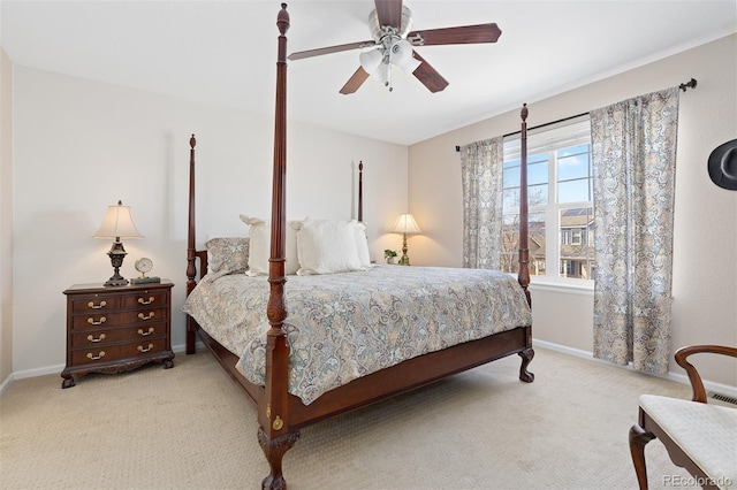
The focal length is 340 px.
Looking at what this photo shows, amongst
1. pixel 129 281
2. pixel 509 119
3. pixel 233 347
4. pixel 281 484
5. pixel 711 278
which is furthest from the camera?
pixel 509 119

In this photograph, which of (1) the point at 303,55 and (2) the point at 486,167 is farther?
(2) the point at 486,167

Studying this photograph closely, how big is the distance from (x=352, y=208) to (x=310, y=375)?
3210 millimetres

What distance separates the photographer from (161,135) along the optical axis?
3268 millimetres

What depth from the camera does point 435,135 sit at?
183 inches

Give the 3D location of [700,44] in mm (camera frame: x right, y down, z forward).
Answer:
(2471, -1495, 2514)

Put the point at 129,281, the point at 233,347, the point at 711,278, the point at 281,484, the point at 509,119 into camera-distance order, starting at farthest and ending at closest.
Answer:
the point at 509,119
the point at 129,281
the point at 711,278
the point at 233,347
the point at 281,484

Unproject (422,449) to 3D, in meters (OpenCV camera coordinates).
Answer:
(0.28, 1.09, 1.79)

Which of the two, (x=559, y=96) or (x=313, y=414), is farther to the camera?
(x=559, y=96)

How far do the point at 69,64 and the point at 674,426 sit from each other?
171 inches

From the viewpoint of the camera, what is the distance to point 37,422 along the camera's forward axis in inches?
79.2

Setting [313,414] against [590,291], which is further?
[590,291]

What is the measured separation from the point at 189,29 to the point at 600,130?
3404 mm

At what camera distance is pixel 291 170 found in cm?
401

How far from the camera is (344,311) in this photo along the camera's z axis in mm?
1698

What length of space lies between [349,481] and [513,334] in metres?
1.65

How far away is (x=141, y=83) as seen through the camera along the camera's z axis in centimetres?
306

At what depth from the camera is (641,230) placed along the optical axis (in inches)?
108

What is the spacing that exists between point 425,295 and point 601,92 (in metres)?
2.63

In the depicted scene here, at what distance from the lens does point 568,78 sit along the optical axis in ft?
10.1

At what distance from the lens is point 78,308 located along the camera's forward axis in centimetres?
256

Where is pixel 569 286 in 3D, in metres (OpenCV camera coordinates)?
(1.96, 0.41, 3.30)

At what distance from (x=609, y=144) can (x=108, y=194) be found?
4.46 meters
